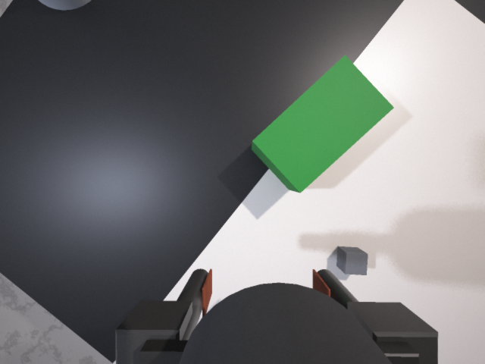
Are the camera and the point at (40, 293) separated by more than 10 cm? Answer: yes
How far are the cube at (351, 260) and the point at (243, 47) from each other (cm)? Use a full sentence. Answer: The actual distance between the cube at (351, 260) and the point at (243, 47) is close to 23.9 cm.
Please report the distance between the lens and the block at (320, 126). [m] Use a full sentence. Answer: In camera coordinates, the block at (320, 126) has a depth of 0.179 m.
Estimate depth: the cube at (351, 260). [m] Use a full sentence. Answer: The cube at (351, 260) is at a depth of 0.211 m.
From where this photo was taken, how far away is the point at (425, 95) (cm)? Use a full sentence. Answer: Seen from the camera, the point at (425, 95) lies at a depth of 22.7 cm.
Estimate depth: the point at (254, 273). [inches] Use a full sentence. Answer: From where the picture was taken, the point at (254, 273) is about 9.2 in away.
